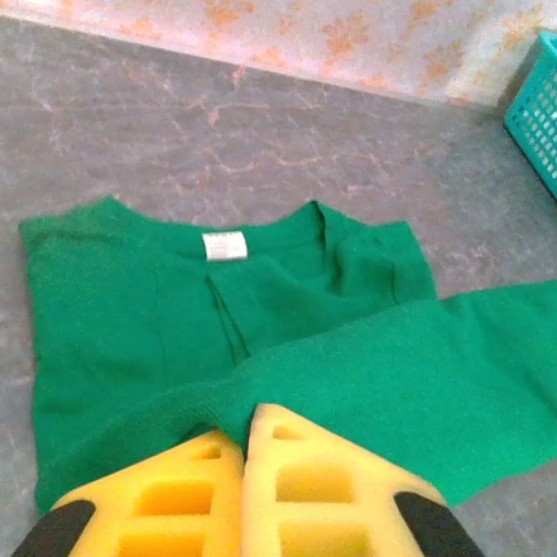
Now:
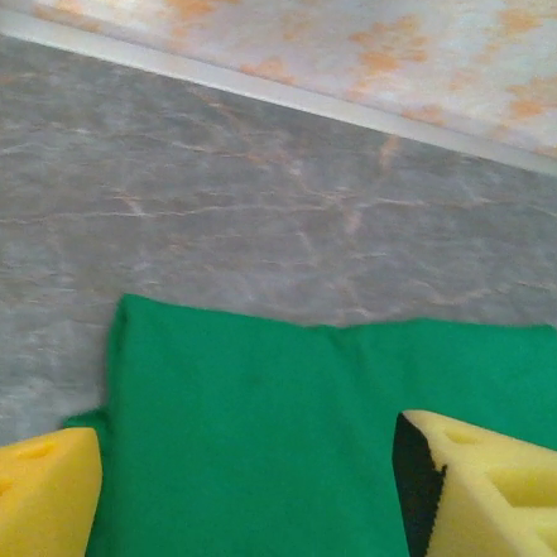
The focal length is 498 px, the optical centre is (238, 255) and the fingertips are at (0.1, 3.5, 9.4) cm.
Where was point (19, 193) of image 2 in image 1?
out of view
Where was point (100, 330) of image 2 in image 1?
[26, 172]
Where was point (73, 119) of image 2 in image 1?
out of view
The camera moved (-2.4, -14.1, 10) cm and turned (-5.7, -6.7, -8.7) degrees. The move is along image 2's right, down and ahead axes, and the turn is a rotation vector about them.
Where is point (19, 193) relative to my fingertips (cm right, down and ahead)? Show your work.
Same point in image 1: out of view, so can't triangulate
Depth by eye ≈ 24.9 cm
Right of the camera = (x − centre x) × depth / focal length = (19 − 238) × 24.9 / 498 = -10.9 cm
Down from the camera = (y − centre y) × depth / focal length = (193 − 255) × 24.9 / 498 = -3.1 cm
Offset = (right, down, depth) − fingertips = (-10.9, -3.1, 24.9) − (0.1, 3.5, 9.4) = (-11.0, -6.6, 15.5) cm
Would closing now pinch that exact spot? no
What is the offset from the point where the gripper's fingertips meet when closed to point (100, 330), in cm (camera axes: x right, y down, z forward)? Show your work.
Same point in image 1: (26, 172)
Lens distortion: small
With the camera's turn undone = (26, 172) rotated by (5.7, 6.7, 8.7) degrees = (106, 98)
Parallax in y = 98 − 330 = -232 px
Pixels from centre = 98 − 255 = -157 px
Depth = (focal length × move down − pixels from centre × move ahead) / parallax = (498 × (-14.1) − (-157) × 10) / (-232) = (-7021.8 − (-1570)) / (-232) = -5451.8 / (-232) = 23.5 cm
Right of the camera = (x − centre x) × depth / focal length = (100 − 238) × 23.5 / 498 = -6.5 cm
Down from the camera = (y − centre y) × depth / focal length = (330 − 255) × 23.5 / 498 = 3.5 cm
Offset = (right, down, depth) − fingertips = (-6.5, 3.5, 23.5) − (0.1, 3.5, 9.4) = (-6.6, 0.0, 14.1) cm
Would closing now pinch that exact spot? no
